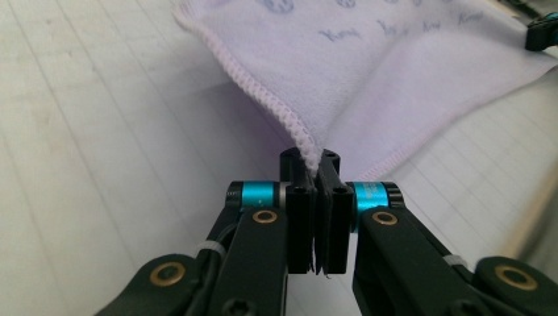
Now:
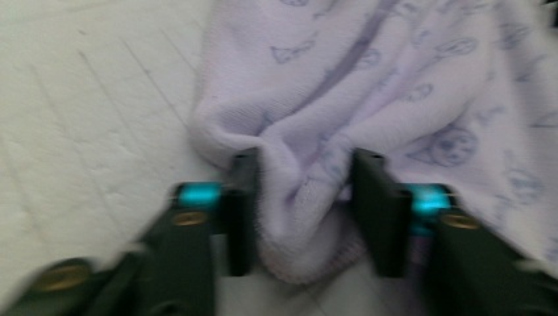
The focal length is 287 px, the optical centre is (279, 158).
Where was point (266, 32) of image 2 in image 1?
out of view
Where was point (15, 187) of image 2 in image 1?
[85, 57]
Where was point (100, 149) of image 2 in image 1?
[142, 45]
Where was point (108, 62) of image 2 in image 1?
out of view
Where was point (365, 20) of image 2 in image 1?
out of view
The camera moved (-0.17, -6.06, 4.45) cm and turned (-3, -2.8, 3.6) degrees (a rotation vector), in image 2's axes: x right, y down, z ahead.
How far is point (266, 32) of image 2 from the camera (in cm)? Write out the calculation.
Match in image 1: out of view, so can't triangulate
Depth by eye ≈ 14.4 cm
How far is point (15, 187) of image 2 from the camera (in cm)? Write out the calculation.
Match in image 1: (85, 57)
Lens distortion: small
Corrected for the turn = (85, 57) rotated by (3, 2.8, -3.6) degrees = (95, 55)
Parallax in y = 55 - 187 = -132 px
Pixels from centre = 55 - 158 = -103 px
Depth = (focal length × move down - pixels from centre × move ahead) / parallax = (287 × (-6.06) - (-103) × 4.45) / (-132) = (-1739.22 - (-458.35)) / (-132) = -1280.87 / (-132) = 9.7 cm
